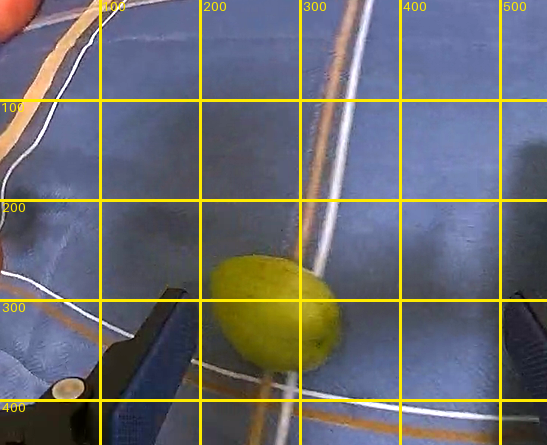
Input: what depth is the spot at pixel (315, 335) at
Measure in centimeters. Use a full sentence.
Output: Looking through the camera, the spot at pixel (315, 335) is about 14.5 cm away.
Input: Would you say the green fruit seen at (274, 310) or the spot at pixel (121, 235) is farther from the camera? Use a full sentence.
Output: Given the green fruit seen at (274, 310) and the spot at pixel (121, 235), the farther one from the lens is the spot at pixel (121, 235).
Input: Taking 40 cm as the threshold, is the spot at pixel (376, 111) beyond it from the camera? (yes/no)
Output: No
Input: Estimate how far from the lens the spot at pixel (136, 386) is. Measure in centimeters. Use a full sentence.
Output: The estimated depth of the spot at pixel (136, 386) from the camera is 8.2 cm.
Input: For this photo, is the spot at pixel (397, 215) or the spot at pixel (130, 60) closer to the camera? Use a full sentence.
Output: Between the spot at pixel (397, 215) and the spot at pixel (130, 60), the one closer to the camera is the spot at pixel (397, 215).
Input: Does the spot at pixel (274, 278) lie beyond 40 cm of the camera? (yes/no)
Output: No
